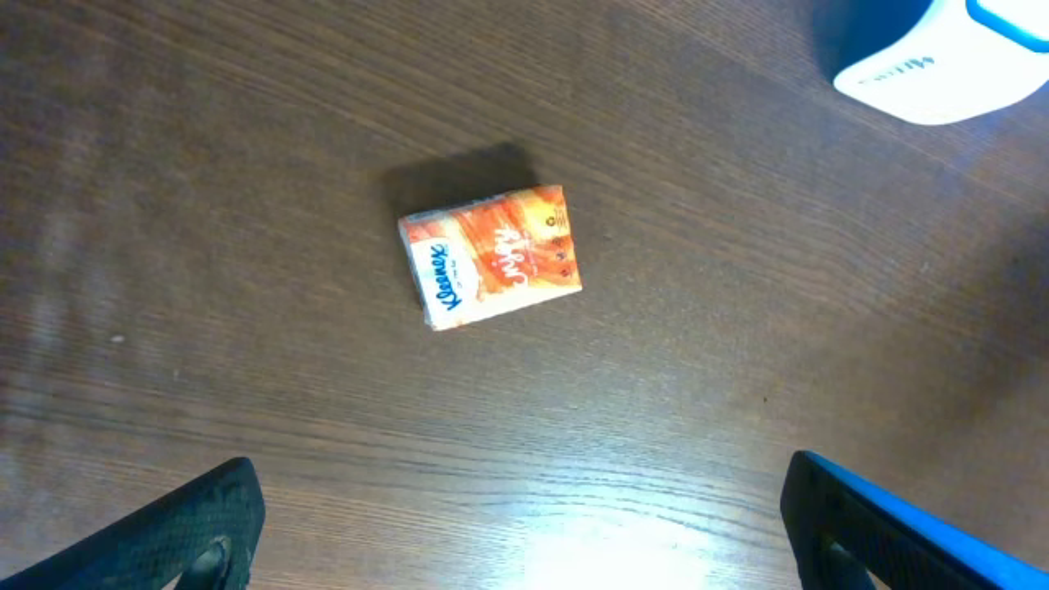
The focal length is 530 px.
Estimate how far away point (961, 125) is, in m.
0.339
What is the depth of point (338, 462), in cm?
26.7
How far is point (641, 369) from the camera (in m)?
0.304
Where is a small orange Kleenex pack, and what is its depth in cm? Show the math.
Location: (489, 246)
Edges: (415, 275), (570, 239)
Span in pixels = √((570 - 415)² + (275 - 239)²) = 159 px
Physical span ≈ 7.3 cm
Depth = focal length × physical span / span in pixels = 530 × 7.3 / 159 = 24.3 cm
